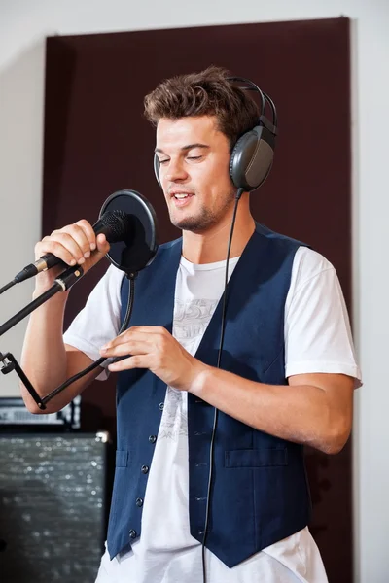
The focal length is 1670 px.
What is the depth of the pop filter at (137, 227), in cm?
258.1
